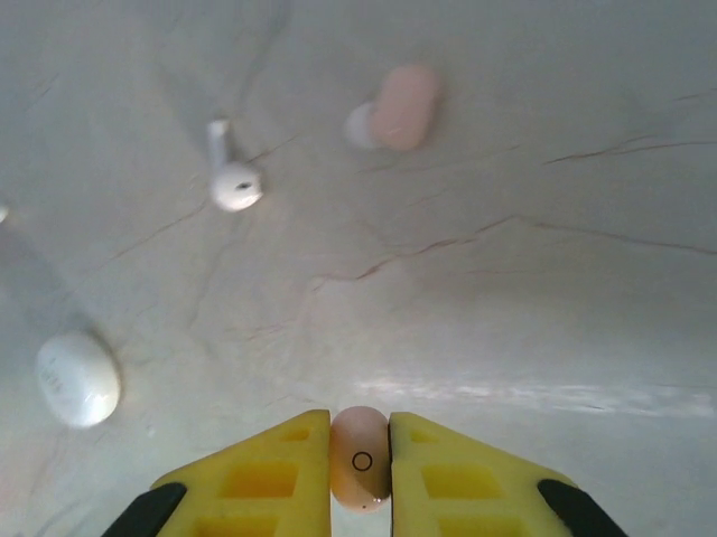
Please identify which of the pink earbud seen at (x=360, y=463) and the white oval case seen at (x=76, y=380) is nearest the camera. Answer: pink earbud
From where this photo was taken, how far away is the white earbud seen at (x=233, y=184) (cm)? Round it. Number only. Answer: 15
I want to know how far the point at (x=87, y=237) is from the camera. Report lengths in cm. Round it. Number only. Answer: 21
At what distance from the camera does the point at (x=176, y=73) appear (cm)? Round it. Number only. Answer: 16
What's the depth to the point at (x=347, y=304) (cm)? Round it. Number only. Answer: 15
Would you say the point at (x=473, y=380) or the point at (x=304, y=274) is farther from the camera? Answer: point at (x=304, y=274)
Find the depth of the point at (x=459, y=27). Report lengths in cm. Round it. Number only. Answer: 11
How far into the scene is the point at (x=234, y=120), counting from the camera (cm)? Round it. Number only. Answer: 15
